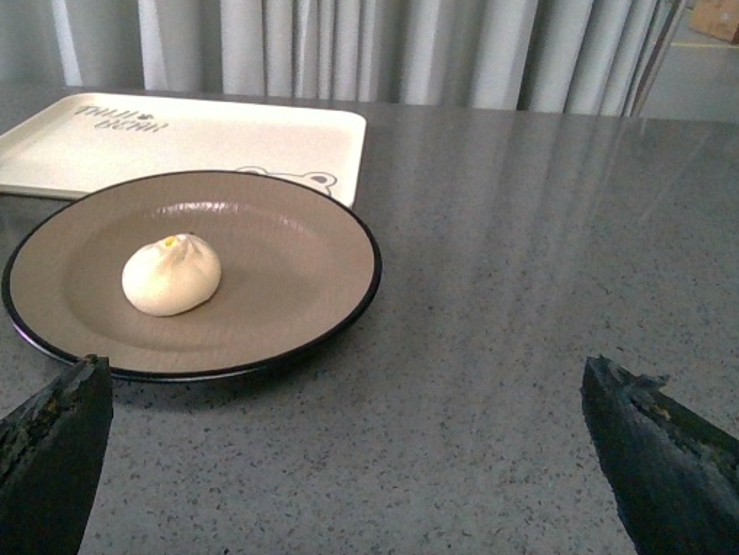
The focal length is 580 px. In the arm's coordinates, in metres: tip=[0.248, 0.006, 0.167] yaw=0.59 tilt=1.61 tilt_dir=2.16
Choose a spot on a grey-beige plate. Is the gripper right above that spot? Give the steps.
Grey-beige plate: at (298, 257)
Going straight down, the gripper lands: below the image
Offset right in the image ≈ -0.003 m
Offset up in the image ≈ 0.257 m
Image right, in the arm's axes = (cos(yaw), sin(yaw)) = (cos(0.59), sin(0.59)) = (0.831, 0.556)
Image up, in the arm's axes = (-sin(yaw), cos(yaw)) = (-0.556, 0.831)
Move = offset right × image right + offset up × image up = -0.003 × (0.831, 0.556) + 0.257 × (-0.556, 0.831) = (-0.145, 0.212) m
New position = tip + move = (0.248, 0.006) + (-0.145, 0.212) = (0.103, 0.218) m
Distance to move = √((-0.145)² + 0.212²) = 0.257 m
Lined up (within 0.02 m)? 0.257 ≥ 0.02, so no
